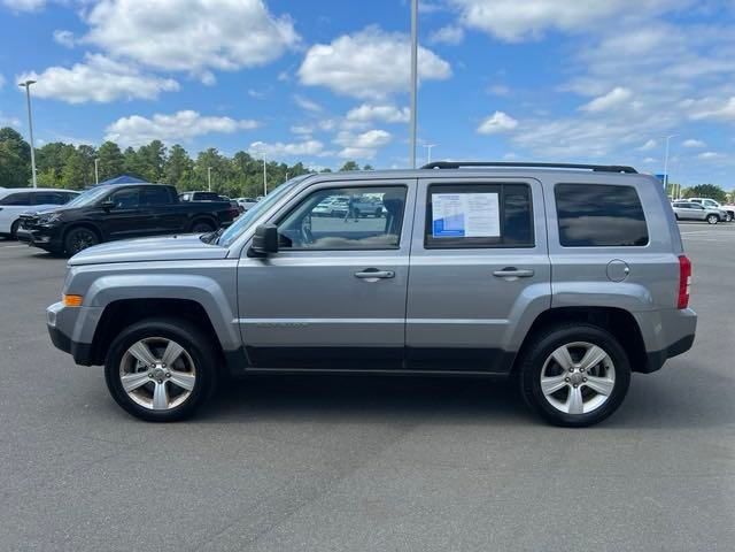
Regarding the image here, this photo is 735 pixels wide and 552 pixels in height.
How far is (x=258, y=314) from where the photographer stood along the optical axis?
402 centimetres

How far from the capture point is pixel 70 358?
575 cm

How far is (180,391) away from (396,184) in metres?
2.24

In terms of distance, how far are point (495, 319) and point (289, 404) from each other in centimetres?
183

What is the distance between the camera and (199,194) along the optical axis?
33.5 m

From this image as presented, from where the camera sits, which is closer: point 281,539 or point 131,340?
point 281,539

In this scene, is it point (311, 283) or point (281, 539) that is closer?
point (281, 539)

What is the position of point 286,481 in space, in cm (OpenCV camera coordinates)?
(-48, 123, 334)

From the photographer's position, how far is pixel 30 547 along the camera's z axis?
2672 millimetres

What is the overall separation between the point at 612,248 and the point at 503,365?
1138 mm

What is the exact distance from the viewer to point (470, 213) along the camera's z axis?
4055 millimetres

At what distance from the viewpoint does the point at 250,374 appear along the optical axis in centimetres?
423

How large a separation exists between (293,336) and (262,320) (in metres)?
0.25

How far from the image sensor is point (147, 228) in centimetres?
1458

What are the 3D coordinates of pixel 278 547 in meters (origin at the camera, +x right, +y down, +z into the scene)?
(-0.43, 1.32, 2.70)

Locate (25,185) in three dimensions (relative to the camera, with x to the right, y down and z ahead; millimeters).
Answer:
(-44279, -11684, 72312)

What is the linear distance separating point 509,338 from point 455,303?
470mm

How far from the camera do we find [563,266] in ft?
12.9

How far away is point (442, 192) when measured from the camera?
4078 mm

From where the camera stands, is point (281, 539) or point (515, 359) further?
point (515, 359)

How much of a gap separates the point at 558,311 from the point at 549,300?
7.9 inches
